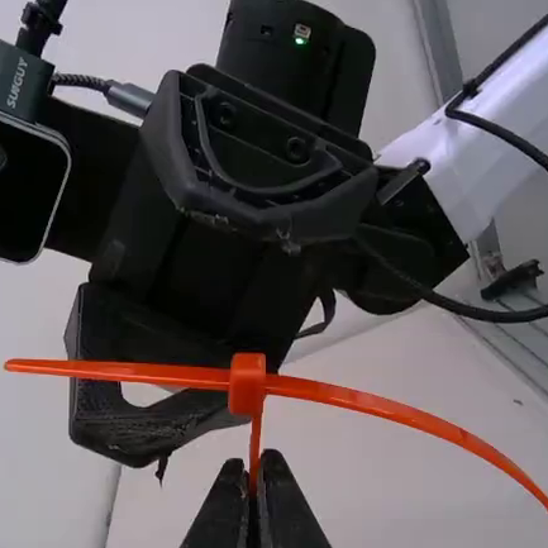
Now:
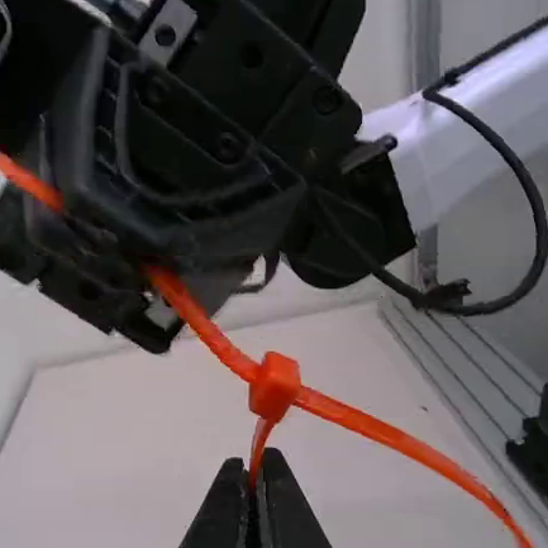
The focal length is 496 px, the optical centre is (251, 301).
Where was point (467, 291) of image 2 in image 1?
[539, 271]
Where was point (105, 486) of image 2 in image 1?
hidden
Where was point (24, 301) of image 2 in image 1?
hidden
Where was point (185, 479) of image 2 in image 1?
hidden
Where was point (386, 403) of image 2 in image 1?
[477, 404]
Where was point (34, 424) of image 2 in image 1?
[138, 481]
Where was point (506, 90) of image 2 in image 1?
[523, 97]
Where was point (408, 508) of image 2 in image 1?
[522, 510]
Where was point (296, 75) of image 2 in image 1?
moved
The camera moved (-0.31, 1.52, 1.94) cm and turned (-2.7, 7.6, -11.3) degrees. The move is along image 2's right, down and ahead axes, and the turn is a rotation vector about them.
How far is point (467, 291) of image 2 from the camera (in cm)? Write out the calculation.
In image 1: (539, 271)
Lens distortion: small
With the camera's turn undone = (539, 271) rotated by (2.7, -7.6, 11.3) degrees = (460, 298)
Disparity in x = 460 - 467 = -7 px, too small to triangulate
Estimated depth ≈ 89.4 cm
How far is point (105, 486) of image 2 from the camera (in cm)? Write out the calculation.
In image 1: hidden, so can't triangulate
Estimated depth ≈ 67.0 cm
